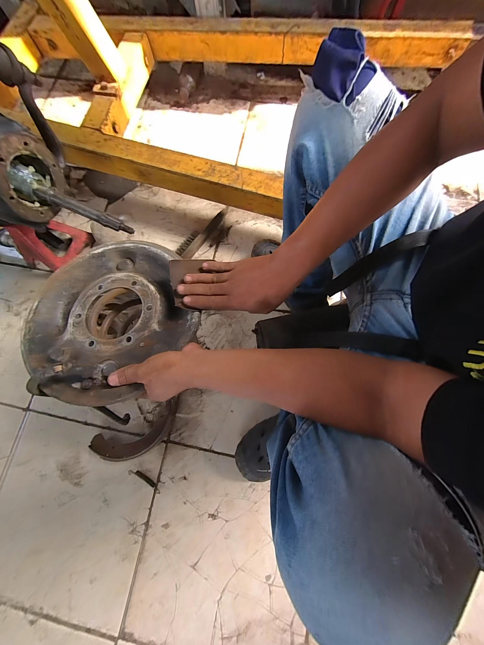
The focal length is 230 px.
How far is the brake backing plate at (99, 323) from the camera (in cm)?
34.6
